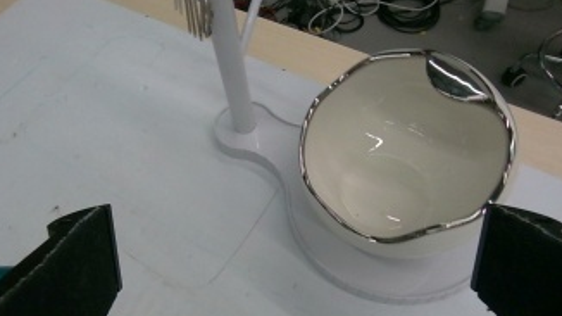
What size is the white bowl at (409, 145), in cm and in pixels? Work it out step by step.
True size ≈ 13.0 cm
Edges: (407, 50), (407, 256)
Size in pixels = 256 - 50 = 206 px
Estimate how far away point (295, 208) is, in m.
0.301
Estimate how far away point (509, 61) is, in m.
1.230
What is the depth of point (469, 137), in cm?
24.4
